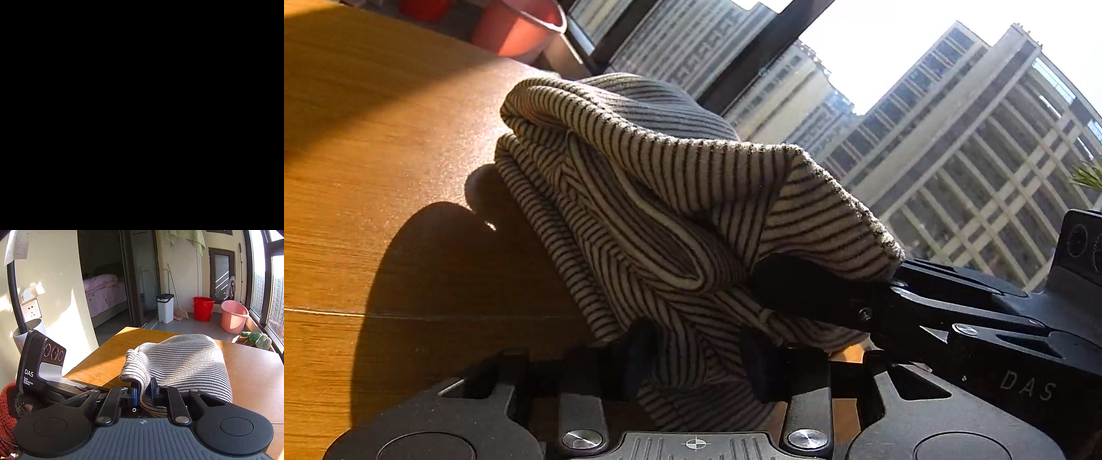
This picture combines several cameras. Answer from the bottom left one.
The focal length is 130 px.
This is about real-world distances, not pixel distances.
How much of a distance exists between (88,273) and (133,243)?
0.668m

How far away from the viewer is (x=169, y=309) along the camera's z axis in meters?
1.766

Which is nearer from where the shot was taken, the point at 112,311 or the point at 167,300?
the point at 167,300

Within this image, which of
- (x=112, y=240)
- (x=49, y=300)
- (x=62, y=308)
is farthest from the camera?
(x=112, y=240)

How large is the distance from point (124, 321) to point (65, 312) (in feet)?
4.490

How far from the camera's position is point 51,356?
0.154m

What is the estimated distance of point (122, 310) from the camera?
2248 millimetres

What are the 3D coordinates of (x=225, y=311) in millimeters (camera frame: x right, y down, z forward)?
(1047, -499, 1426)

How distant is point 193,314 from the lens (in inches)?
81.23

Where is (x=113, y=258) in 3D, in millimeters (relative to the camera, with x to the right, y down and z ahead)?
(-410, -1266, 1466)

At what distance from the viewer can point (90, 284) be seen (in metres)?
1.401

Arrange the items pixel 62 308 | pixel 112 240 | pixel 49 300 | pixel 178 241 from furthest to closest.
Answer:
pixel 178 241, pixel 112 240, pixel 62 308, pixel 49 300

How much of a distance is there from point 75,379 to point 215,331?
170.3cm

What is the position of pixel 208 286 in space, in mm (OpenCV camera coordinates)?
(1063, -1057, 1790)

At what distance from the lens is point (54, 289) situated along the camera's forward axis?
0.496m

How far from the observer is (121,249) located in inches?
43.27

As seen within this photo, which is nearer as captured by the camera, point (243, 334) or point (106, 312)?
point (243, 334)

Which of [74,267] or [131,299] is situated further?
[131,299]

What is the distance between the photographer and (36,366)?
0.392 feet

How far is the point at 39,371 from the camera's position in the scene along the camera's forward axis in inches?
4.79

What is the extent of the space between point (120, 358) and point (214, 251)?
88.10 inches

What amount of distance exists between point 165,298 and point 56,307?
4.605 feet

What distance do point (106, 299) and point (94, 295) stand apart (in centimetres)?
24.3
